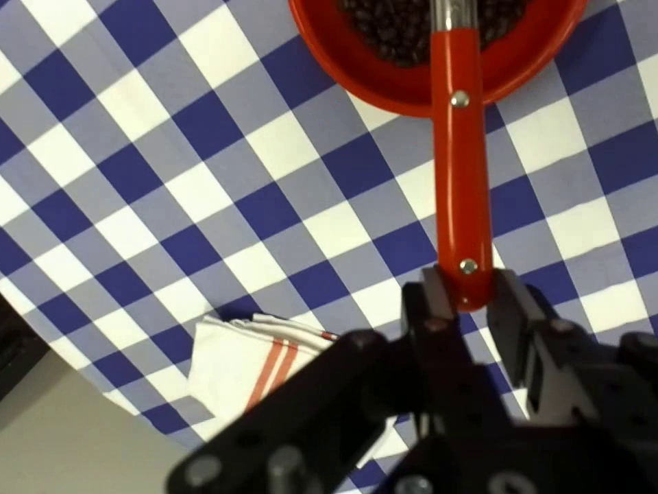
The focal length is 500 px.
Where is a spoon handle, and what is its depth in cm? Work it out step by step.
Position in the image: (462, 178)
Endpoints: (434, 156), (485, 154)
Size in the image = √((485 - 434)² + (156 - 154)²) = 51 px
Actual size ≈ 1.6 cm
Depth = focal length · actual size / size in the image = 500 · 1.6 / 51 = 15.7 cm
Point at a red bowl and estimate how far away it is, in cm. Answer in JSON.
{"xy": [362, 86], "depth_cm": 29.7}
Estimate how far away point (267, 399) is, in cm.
9.8
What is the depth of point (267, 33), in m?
0.341
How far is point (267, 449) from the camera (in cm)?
8.5
